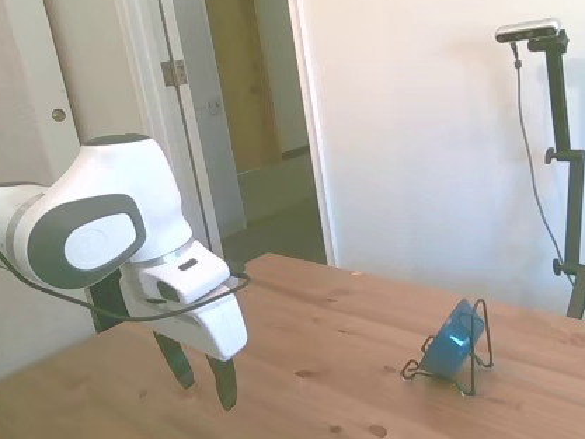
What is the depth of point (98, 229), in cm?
52.4
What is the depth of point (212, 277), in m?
0.596
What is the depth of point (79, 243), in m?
0.512
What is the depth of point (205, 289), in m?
0.588
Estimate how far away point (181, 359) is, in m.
0.723
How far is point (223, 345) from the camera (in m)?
0.597
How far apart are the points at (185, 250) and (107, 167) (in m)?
0.126
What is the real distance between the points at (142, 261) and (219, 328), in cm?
11.1
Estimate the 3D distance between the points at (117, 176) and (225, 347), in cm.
21.3
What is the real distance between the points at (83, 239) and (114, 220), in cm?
3.2
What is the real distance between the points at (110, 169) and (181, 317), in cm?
19.0
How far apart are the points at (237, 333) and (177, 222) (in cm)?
14.0
